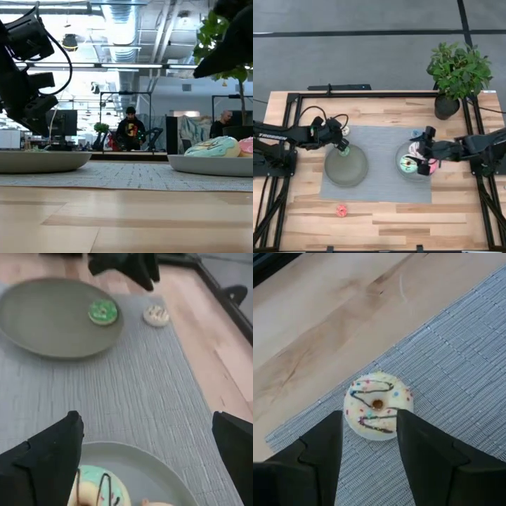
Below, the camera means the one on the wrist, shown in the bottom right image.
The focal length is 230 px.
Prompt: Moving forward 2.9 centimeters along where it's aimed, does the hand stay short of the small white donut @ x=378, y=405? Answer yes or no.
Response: Yes

